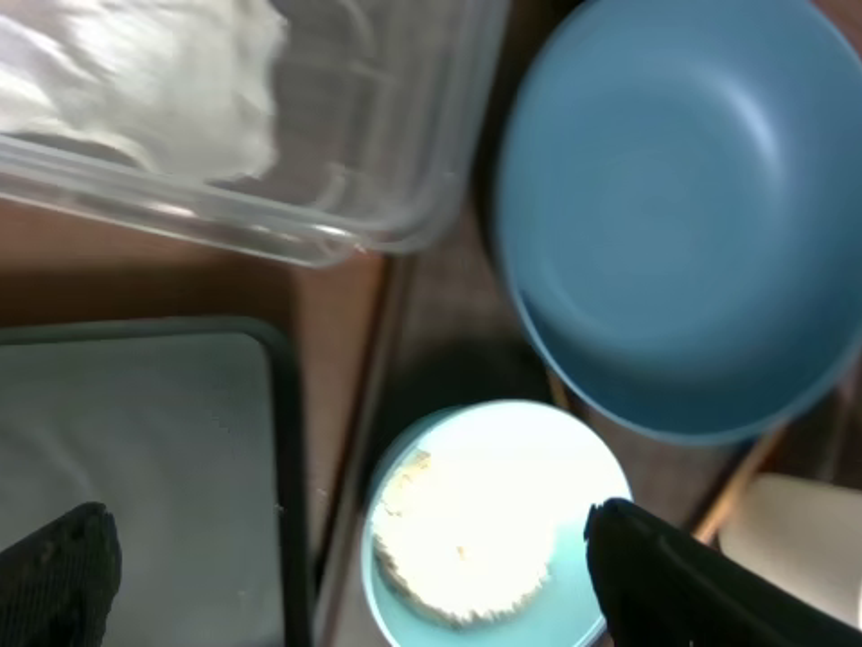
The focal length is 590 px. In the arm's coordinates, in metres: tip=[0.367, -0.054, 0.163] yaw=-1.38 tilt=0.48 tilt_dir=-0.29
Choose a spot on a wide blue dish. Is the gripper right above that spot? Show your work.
Wide blue dish: pixel (697, 221)
Spot straight below the gripper: (257, 385)
Gap right in the picture ≈ 0.222 m
Gap up in the picture ≈ 0.081 m
Picture right, in the arm's axes = (cos(yaw), sin(yaw)) = (cos(-1.38), sin(-1.38)) = (0.190, -0.982)
Picture up, in the arm's axes = (-sin(yaw), cos(yaw)) = (0.982, 0.190)
Move = gap right · picture right + gap up · picture up = 0.222 · (0.190, -0.982) + 0.081 · (0.982, 0.190) = (0.122, -0.203) m
Target = tip + move = (0.367, -0.054) + (0.122, -0.203) = (0.489, -0.257) m
Distance to move = √(0.122² + (-0.203)²) = 0.237 m
Lined up (within 0.02 m)? 0.237 ≥ 0.02, so no
